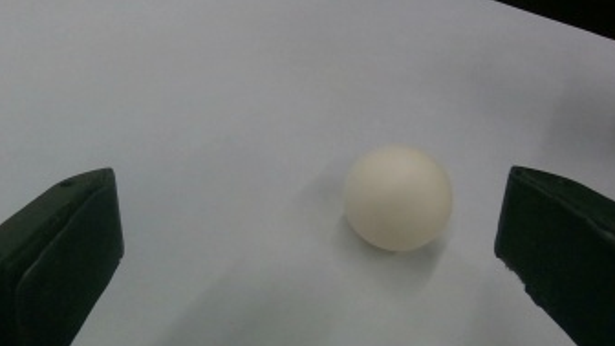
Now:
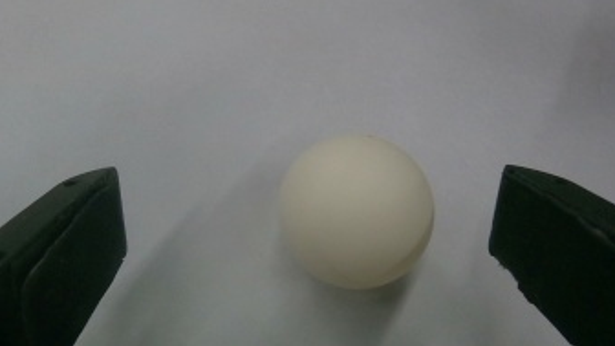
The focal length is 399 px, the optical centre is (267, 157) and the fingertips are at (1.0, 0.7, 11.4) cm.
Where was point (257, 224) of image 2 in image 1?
[321, 214]
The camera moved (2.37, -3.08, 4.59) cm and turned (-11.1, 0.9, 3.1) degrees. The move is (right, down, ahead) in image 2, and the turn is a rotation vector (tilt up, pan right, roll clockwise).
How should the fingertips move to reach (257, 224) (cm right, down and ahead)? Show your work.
In image 1: (321, 214)
Lens distortion: small
With the camera's turn undone = (321, 214) rotated by (11.1, -0.9, -3.1) degrees = (315, 133)
Shift in y = 133 - 224 = -91 px
Pixels from centre = 133 - 157 = -24 px
Depth = (focal length × move down - pixels from centre × move ahead) / shift = (399 × (-3.08) - (-24) × 4.59) / (-91) = (-1228.92 - (-110.16)) / (-91) = -1118.76 / (-91) = 12.3 cm
Right of the camera = (x - centre x) × depth / focal length = (257 - 267) × 12.3 / 399 = -0.3 cm
Down from the camera = (y - centre y) × depth / focal length = (224 - 157) × 12.3 / 399 = 2.1 cm
From the fingertips = (right, down, depth) - fingertips = (-0.3, 2.1, 12.3) - (1.0, 0.7, 11.4) = (-1.3, 1.4, 0.9) cm
Between the fingers? maybe
